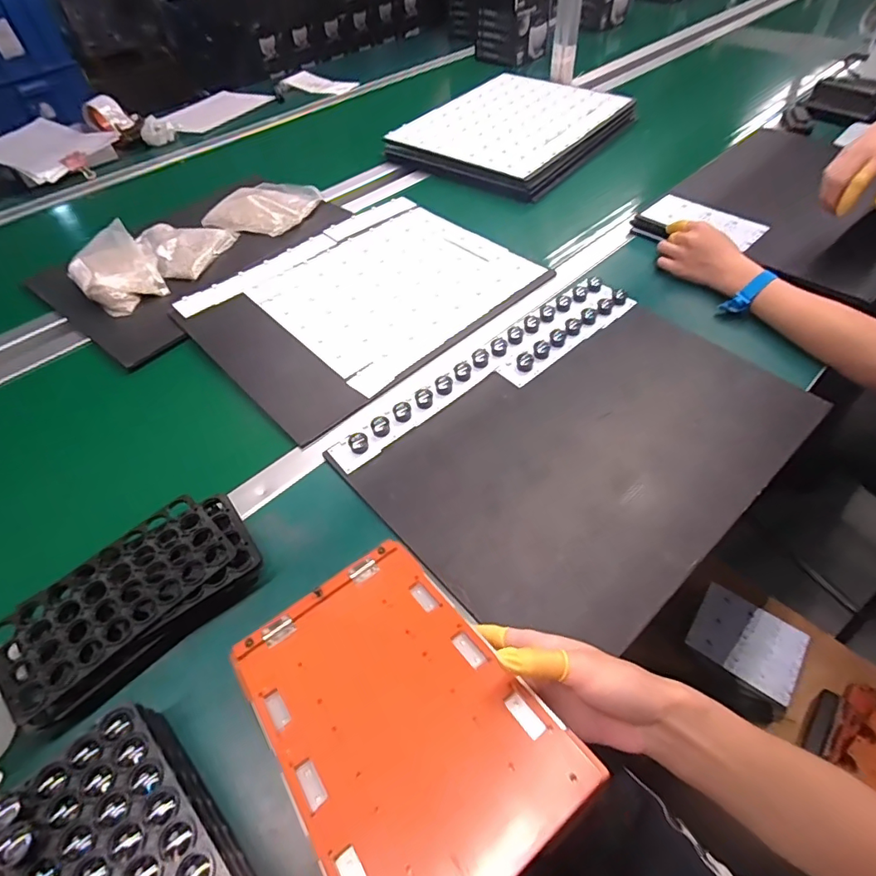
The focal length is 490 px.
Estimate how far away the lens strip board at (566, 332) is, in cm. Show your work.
Edge pixels: (499, 375), (620, 289)
Actual size ≈ 20.2 cm
Apparent size = √((620 - 499)² + (375 - 289)²) = 148 px
Distance = focal length · actual size / apparent size = 490 · 20.2 / 148 = 66.9 cm
